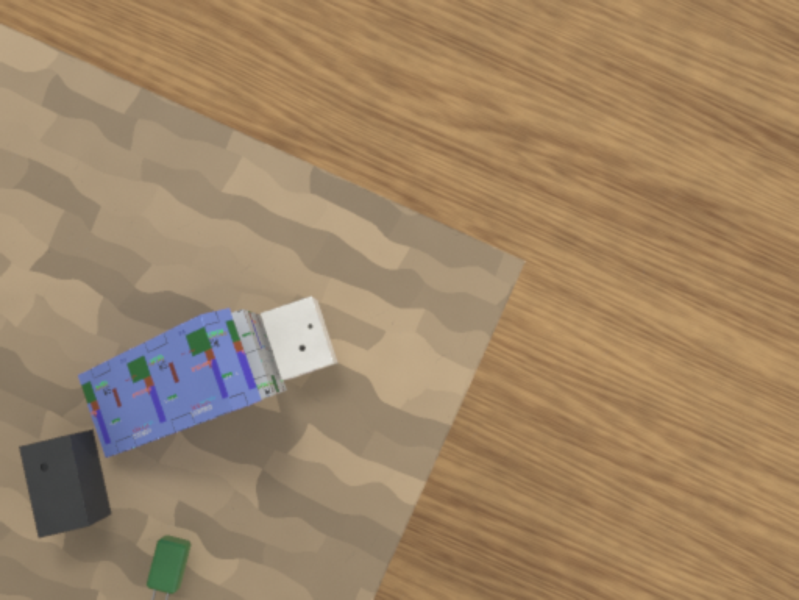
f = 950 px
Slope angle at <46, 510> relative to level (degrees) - 0°
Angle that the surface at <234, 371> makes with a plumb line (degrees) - 39°
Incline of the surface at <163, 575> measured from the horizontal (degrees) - 0°
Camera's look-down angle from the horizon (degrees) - 86°
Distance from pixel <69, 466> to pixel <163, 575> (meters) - 0.136 m
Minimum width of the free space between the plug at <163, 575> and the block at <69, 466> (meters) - 0.054 m
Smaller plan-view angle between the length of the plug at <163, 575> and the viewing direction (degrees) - 16°
